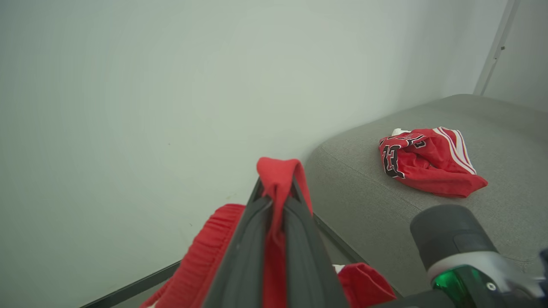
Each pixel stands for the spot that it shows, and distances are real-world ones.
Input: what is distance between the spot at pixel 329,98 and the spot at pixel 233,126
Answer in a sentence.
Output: The distance is about 13 in.
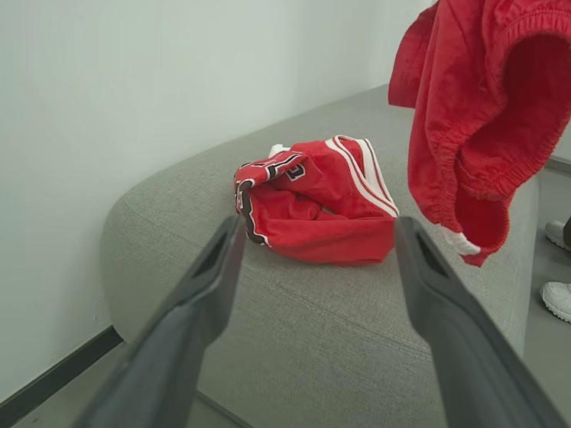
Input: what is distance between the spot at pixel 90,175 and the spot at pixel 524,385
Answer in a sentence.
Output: The distance is about 23 in.
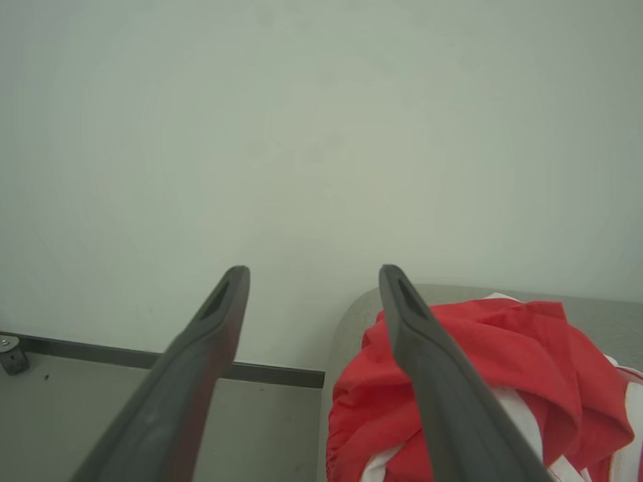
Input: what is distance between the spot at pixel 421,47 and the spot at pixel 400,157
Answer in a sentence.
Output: The distance is about 5 in.
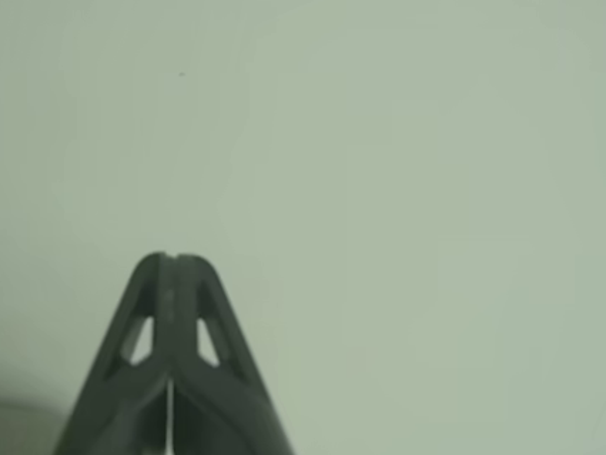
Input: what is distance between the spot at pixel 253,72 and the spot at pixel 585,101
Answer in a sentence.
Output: The distance is about 10 in.
